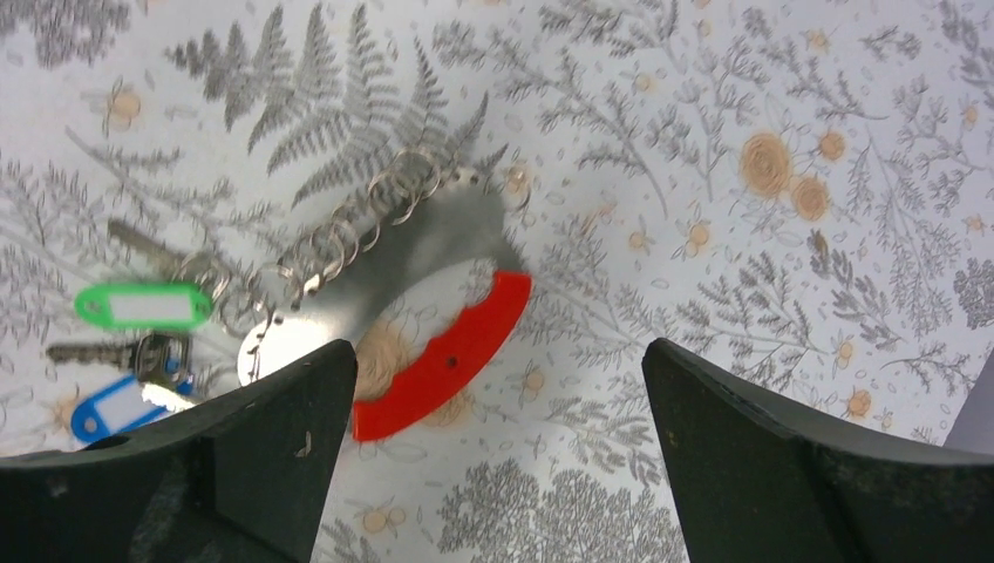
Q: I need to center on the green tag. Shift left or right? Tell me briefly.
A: Horizontally, the green tag is offset from the gripper to the left.
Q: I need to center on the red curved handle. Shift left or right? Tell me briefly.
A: Horizontally, the red curved handle is offset from the gripper to the left.
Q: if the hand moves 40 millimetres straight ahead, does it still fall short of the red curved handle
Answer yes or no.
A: yes
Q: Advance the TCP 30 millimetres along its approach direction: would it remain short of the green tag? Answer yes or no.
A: yes
